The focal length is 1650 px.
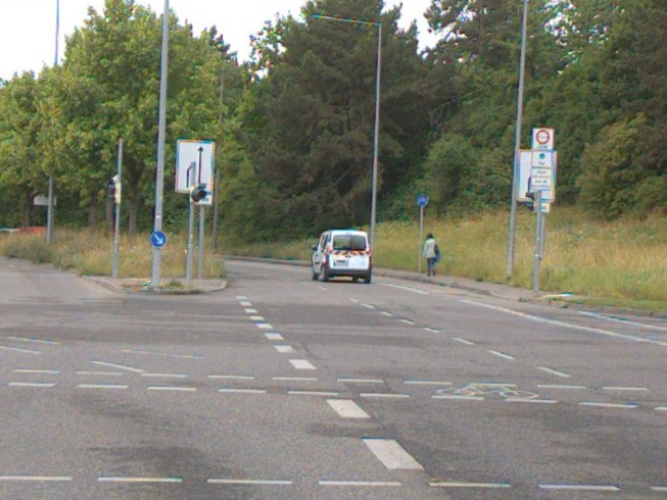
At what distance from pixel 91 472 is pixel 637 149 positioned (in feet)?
209

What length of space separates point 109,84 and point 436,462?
52.7 meters

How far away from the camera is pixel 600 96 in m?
78.7

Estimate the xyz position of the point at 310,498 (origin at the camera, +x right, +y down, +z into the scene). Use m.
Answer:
(-0.14, 1.38, 9.61)

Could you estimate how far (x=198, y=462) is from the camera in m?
10.9

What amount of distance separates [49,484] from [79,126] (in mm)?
51650

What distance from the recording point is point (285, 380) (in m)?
17.5

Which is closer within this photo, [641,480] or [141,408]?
[641,480]

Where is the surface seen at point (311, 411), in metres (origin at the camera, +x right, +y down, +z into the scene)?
(-0.20, 1.32, 14.09)

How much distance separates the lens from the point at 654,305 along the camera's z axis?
37.1 m

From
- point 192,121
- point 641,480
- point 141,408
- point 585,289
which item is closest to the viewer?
point 641,480

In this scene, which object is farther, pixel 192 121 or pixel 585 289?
pixel 192 121

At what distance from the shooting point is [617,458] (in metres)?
11.6

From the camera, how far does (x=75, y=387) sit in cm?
1593

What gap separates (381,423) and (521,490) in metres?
3.45

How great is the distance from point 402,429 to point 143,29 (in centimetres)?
4974

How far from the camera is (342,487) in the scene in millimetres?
9938

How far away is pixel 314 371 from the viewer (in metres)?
18.6

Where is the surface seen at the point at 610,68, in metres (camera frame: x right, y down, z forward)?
(12.71, -7.98, 76.82)

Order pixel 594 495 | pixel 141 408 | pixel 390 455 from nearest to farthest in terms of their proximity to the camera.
pixel 594 495 < pixel 390 455 < pixel 141 408

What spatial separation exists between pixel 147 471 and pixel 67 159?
55561 millimetres

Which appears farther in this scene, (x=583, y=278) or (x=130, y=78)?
(x=130, y=78)

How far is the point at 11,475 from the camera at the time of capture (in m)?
10.1
